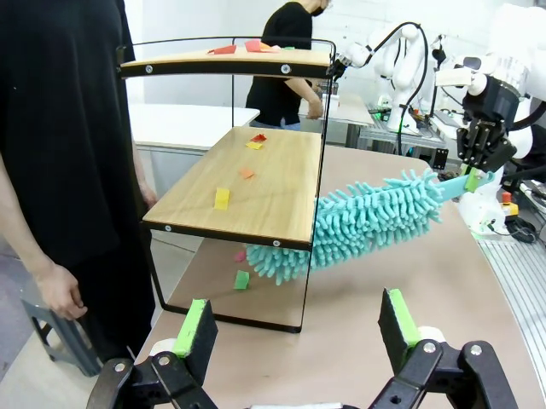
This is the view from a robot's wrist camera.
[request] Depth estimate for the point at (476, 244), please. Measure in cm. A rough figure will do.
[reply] The point at (476, 244) sits about 60 cm away.
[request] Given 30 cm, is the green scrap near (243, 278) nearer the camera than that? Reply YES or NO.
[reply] NO
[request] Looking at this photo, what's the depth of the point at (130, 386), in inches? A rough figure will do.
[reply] It's roughly 3 in from the lens.
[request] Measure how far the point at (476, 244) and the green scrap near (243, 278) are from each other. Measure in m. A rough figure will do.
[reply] Best guess: 0.53 m.
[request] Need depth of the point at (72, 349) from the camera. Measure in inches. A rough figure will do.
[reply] Roughly 36 in from the viewpoint.
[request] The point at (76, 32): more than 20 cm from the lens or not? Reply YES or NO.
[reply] YES
